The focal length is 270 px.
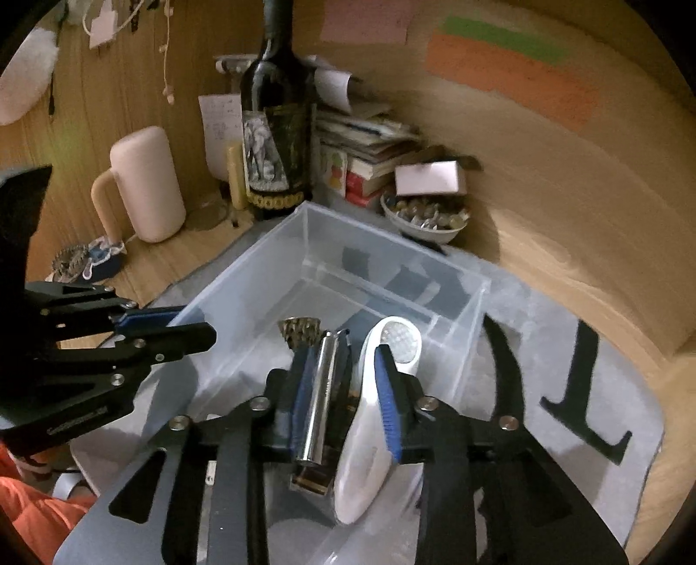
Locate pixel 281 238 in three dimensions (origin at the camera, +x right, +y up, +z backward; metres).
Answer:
(-0.048, 0.039, -0.207)

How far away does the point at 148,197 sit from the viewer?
260mm

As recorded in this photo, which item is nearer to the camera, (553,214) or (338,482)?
(338,482)

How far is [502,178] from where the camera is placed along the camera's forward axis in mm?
270

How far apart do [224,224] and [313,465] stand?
1.068 ft

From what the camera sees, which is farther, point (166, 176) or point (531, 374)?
point (166, 176)

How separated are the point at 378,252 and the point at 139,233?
327 millimetres

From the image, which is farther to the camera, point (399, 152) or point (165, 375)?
point (399, 152)

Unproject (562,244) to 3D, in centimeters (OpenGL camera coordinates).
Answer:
(28.1, 5.5, -25.1)

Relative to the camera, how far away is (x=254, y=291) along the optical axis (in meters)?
0.201

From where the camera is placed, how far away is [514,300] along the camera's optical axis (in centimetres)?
26.1

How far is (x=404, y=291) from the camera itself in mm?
227

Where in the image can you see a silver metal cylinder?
(320,391)

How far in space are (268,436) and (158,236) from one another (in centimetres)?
34.8

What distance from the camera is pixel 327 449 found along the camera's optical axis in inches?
5.87

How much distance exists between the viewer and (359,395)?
0.558 ft

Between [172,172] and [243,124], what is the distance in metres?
0.136

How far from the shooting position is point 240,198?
354mm
